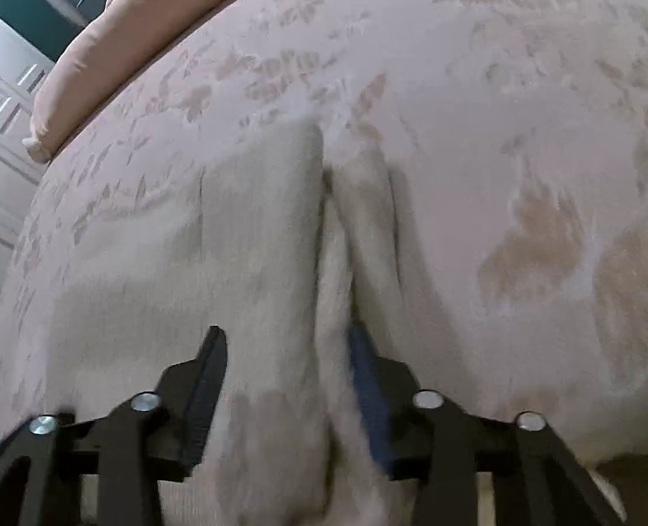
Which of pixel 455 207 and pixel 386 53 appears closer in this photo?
pixel 455 207

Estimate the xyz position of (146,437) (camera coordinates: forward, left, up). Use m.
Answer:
(0.066, 0.038, -0.040)

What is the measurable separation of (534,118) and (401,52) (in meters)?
0.138

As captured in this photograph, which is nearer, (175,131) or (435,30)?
(435,30)

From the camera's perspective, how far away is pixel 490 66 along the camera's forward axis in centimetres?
21.1

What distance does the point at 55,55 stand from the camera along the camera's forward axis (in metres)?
1.479

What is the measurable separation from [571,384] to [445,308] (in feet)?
0.235

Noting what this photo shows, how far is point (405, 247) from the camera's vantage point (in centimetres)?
18.7

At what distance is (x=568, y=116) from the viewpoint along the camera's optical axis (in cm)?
16.4

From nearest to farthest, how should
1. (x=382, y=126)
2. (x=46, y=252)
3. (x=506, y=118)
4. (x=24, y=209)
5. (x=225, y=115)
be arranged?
(x=506, y=118) < (x=382, y=126) < (x=225, y=115) < (x=46, y=252) < (x=24, y=209)

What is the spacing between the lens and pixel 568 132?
0.161 metres

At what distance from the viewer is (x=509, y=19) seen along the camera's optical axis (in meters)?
0.219

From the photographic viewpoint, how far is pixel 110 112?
655 mm

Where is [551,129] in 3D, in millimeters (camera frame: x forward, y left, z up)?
(169, -136, 74)

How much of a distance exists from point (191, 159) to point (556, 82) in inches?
13.62

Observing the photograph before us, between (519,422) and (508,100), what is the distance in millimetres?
200

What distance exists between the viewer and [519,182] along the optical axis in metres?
0.171

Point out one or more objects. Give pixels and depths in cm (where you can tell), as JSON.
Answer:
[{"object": "sweater", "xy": [333, 281]}, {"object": "bed", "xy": [549, 124], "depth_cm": 17.1}]
